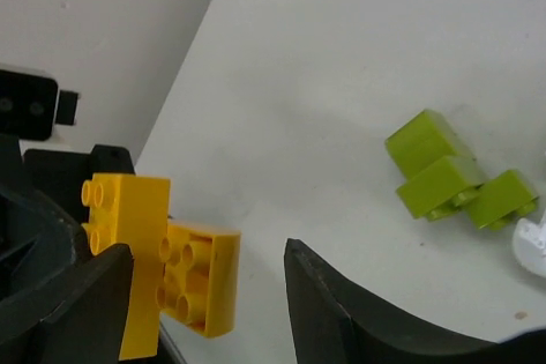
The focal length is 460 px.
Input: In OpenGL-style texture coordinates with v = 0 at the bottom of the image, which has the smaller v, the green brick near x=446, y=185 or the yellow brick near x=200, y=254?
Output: the yellow brick
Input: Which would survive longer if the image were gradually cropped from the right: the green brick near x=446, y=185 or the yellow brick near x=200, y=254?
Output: the yellow brick
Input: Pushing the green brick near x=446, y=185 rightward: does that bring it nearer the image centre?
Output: no
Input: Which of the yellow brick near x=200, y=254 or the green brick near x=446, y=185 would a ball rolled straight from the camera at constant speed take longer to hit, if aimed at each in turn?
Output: the green brick
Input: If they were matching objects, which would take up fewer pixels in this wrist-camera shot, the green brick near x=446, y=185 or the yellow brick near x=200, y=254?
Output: the green brick
